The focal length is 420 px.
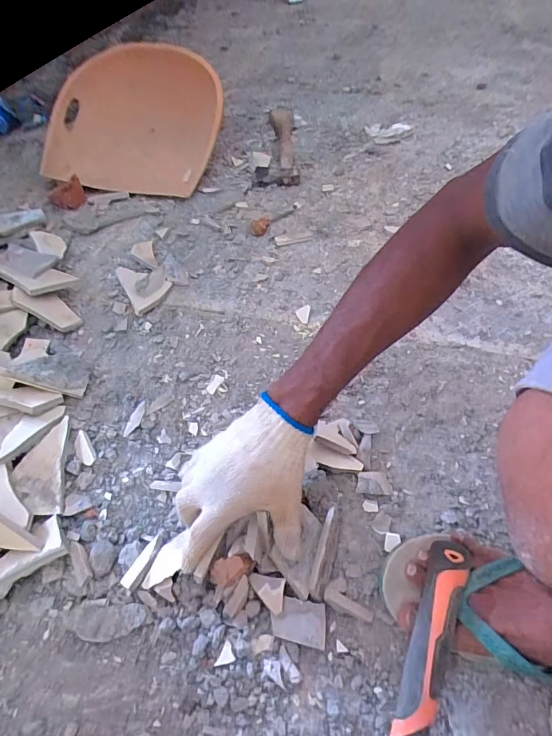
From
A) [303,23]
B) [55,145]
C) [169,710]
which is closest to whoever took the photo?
[169,710]

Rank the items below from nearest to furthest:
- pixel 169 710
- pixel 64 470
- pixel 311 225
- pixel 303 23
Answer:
1. pixel 169 710
2. pixel 64 470
3. pixel 311 225
4. pixel 303 23

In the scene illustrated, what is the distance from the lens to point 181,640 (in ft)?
1.40

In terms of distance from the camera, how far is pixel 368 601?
1.459 feet

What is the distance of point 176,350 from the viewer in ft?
2.13

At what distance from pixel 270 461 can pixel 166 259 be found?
0.49m

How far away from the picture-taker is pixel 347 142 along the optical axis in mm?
1010

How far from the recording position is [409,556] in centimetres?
45.0

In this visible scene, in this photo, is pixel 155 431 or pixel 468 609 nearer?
pixel 468 609

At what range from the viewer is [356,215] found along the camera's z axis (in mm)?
858

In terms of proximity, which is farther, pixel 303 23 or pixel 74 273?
pixel 303 23

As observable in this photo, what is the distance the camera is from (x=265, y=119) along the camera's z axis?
3.326 feet

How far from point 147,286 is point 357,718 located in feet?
2.05

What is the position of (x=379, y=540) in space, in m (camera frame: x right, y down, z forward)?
(0.120, 0.200, 0.487)

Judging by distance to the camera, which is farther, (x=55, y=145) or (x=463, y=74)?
(x=463, y=74)

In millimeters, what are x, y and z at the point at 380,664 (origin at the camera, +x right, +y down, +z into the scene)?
(103, 293, 415)

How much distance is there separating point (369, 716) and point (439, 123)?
4.137 ft

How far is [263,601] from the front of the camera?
43.2cm

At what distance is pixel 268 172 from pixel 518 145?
0.67m

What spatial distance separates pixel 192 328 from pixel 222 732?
498 millimetres

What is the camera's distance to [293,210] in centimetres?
84.6

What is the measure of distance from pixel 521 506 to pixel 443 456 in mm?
451

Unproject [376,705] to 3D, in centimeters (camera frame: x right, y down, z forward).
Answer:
(9.5, 31.8, 39.5)
